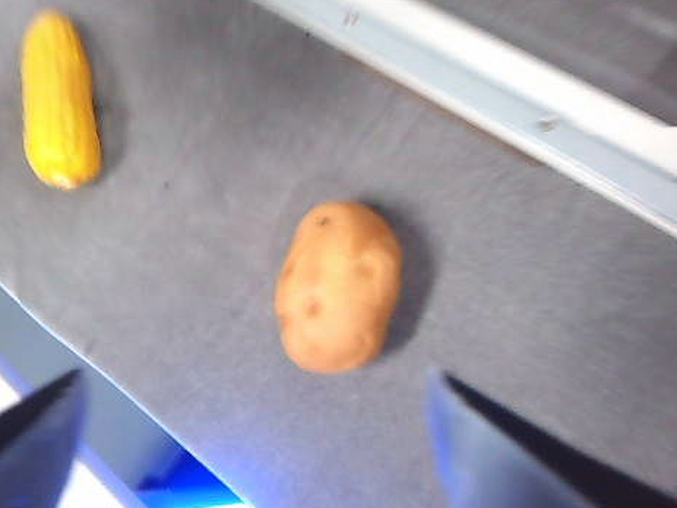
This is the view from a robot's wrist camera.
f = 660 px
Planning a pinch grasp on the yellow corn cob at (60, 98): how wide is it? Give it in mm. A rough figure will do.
46

